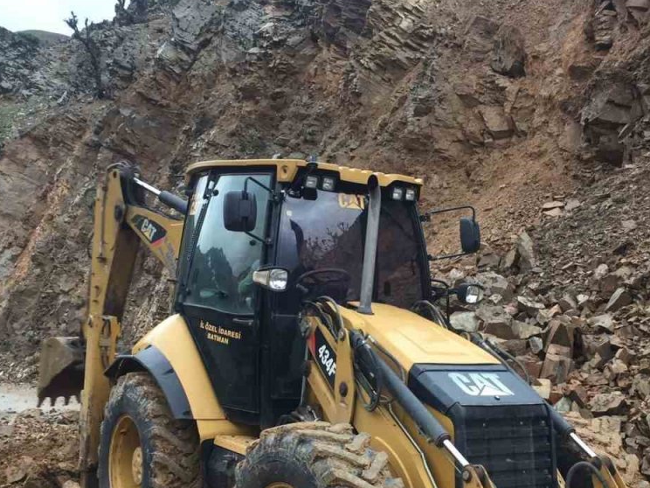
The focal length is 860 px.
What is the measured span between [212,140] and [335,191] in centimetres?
1535

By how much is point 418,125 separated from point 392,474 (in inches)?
511

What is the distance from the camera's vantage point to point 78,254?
21488 mm

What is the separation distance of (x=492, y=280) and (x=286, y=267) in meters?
6.19

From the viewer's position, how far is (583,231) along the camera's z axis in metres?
10.9

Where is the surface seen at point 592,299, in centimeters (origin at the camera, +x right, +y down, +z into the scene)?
(287, 59, 900)

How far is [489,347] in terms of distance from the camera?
5.06m

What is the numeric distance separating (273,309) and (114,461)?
1884mm

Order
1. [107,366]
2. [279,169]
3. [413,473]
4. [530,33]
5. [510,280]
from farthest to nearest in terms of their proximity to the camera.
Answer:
[530,33] > [510,280] > [107,366] > [279,169] > [413,473]

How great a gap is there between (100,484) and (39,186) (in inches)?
804

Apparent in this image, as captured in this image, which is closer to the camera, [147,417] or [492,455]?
[492,455]

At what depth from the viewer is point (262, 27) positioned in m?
21.2

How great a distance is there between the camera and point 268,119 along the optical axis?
2011 cm

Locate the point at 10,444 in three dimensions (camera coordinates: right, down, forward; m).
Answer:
(-2.70, 1.73, 7.41)

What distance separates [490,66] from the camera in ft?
54.6

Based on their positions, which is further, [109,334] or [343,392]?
[109,334]

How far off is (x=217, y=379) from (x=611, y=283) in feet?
17.3

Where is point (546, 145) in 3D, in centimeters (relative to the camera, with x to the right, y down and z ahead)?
(383, -169, 1476)

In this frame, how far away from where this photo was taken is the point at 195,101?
22037 millimetres

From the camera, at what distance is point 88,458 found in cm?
623

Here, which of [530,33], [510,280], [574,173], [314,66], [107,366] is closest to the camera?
[107,366]

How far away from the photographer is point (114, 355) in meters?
6.55

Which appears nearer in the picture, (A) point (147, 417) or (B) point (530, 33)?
(A) point (147, 417)
